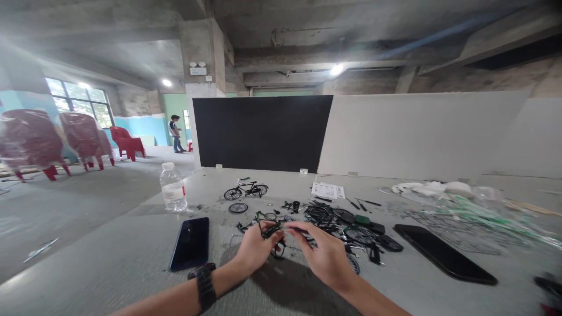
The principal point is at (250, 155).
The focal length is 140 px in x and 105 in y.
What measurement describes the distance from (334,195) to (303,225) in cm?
44.3

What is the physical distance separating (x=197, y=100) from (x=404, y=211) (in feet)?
3.968

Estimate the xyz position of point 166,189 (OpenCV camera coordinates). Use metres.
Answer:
(-0.290, 0.157, 0.472)

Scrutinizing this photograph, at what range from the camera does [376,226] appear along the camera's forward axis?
405 mm

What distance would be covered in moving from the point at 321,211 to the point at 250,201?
25.8cm

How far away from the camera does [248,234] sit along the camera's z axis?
11.78 inches

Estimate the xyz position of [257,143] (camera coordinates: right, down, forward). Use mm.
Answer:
(53, -123, 1011)

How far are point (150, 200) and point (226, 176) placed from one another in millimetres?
374

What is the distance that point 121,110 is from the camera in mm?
5688

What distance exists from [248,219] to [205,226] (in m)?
0.132

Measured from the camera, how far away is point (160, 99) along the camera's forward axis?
520.6 cm

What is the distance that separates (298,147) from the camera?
0.872 meters

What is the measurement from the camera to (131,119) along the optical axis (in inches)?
230.76

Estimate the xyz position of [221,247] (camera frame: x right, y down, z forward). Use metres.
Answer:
(-0.073, 0.300, 0.337)

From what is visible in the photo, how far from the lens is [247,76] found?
342.9 centimetres

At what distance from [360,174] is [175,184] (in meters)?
1.037

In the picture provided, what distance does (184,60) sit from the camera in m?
1.829

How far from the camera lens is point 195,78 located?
1918mm
